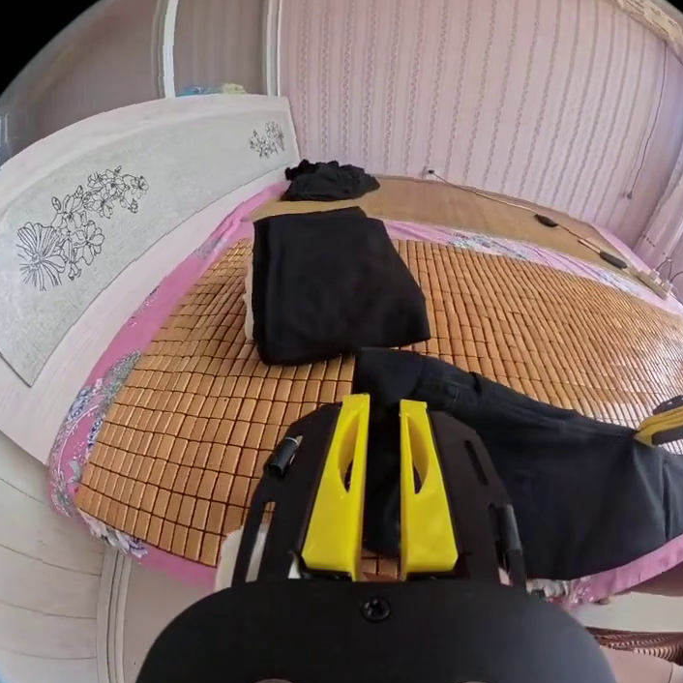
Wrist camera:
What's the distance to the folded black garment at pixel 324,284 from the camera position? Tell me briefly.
That's 0.391 meters.
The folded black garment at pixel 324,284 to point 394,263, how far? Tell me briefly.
Approximately 0.116 meters.
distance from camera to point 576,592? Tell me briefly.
0.144 meters or so.
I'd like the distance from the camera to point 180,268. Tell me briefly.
Point 180,268 sits about 0.698 meters away.
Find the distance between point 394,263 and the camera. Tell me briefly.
Estimated at 0.418 meters.
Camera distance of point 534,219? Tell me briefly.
About 1.054 meters from the camera.
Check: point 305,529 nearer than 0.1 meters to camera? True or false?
True
